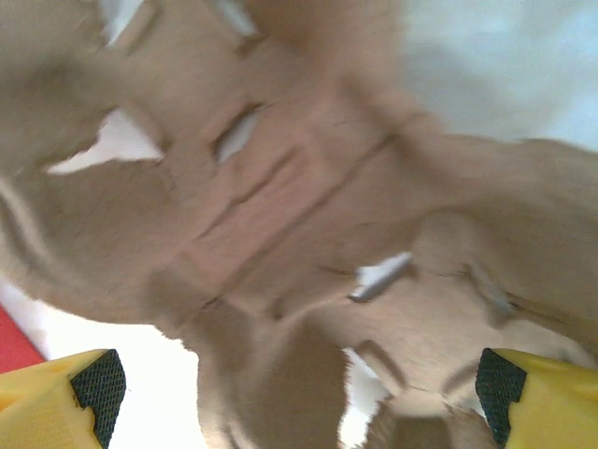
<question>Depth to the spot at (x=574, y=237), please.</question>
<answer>It's roughly 10.0 cm from the lens.</answer>
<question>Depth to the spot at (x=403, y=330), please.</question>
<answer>It's roughly 11.7 cm from the lens.</answer>
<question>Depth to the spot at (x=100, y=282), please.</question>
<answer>It's roughly 11.7 cm from the lens.</answer>
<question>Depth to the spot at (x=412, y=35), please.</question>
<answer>It's roughly 9.8 cm from the lens.</answer>
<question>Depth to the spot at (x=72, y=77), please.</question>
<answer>It's roughly 11.3 cm from the lens.</answer>
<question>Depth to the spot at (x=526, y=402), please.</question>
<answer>It's roughly 7.5 cm from the lens.</answer>
